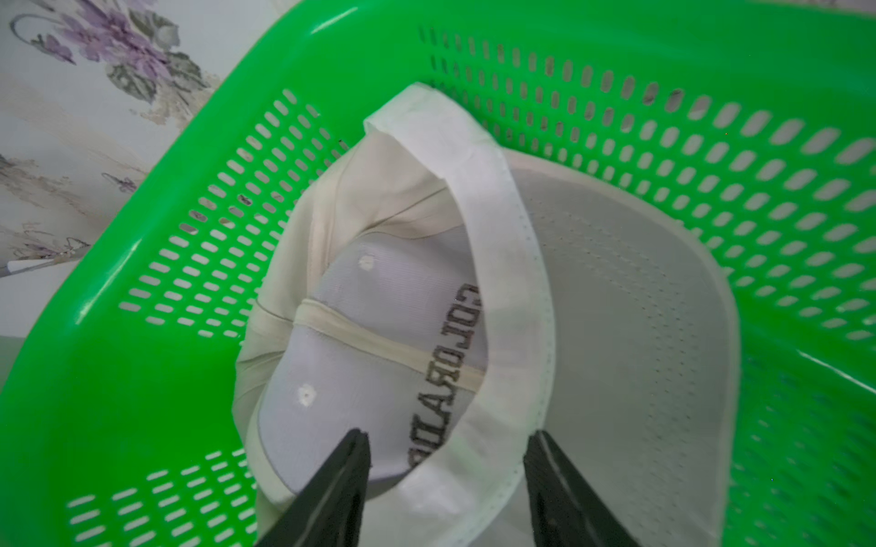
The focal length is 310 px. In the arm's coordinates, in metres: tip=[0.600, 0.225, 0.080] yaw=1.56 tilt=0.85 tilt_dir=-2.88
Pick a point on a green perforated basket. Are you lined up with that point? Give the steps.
Green perforated basket: at (710, 105)
Going straight down, the gripper lands at: (462, 435)
Error right in the picture ≈ 0.088 m
Error up in the picture ≈ 0.092 m
Picture right, in the arm's axes = (cos(yaw), sin(yaw)) = (cos(1.56), sin(1.56)) = (0.011, 1.000)
Picture up, in the arm's axes = (-sin(yaw), cos(yaw)) = (-1.000, 0.011)
Move = error right × picture right + error up × picture up = 0.088 × (0.011, 1.000) + 0.092 × (-1.000, 0.011) = (-0.091, 0.089) m
Target = tip + move = (0.600, 0.225) + (-0.091, 0.089) = (0.509, 0.314) m
Length of the move = √((-0.091)² + 0.089²) = 0.127 m
Lined up (within 0.02 m)? 0.127 ≥ 0.02, so no
